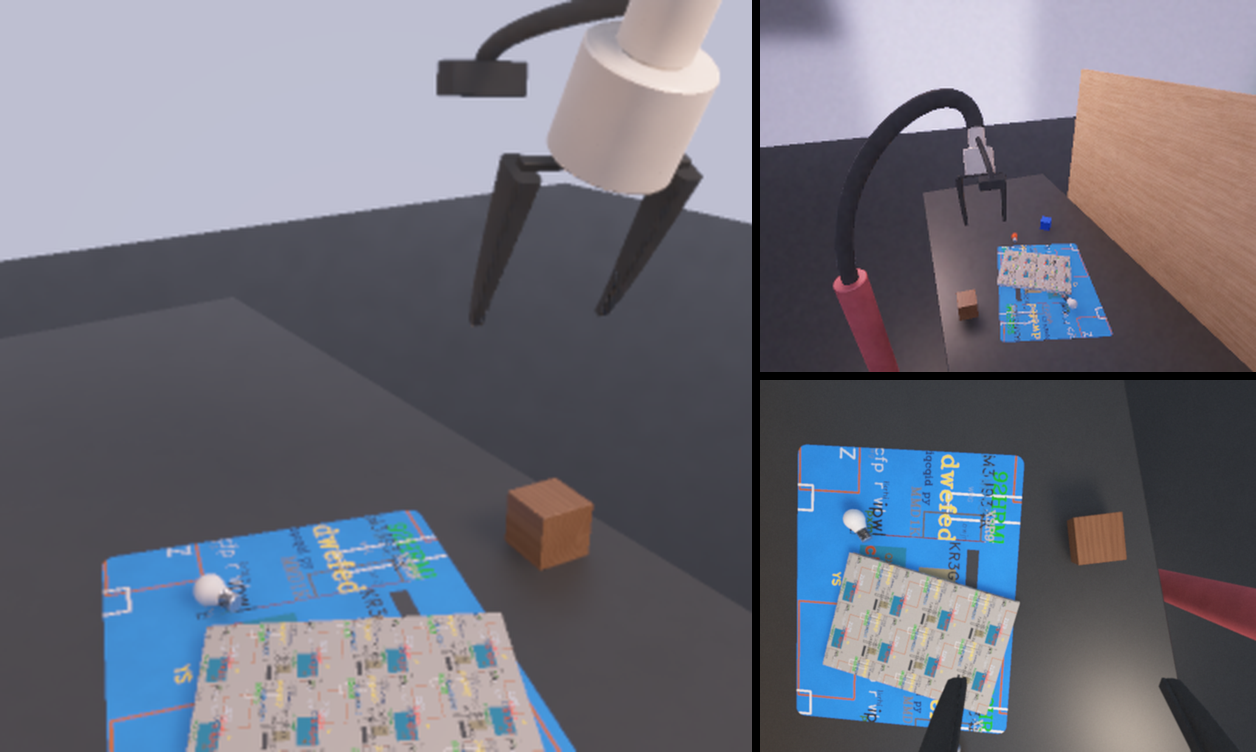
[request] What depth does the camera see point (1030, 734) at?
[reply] approximately 388 mm
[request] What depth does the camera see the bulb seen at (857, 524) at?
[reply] approximately 356 mm
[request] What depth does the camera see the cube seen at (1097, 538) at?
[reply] approximately 314 mm
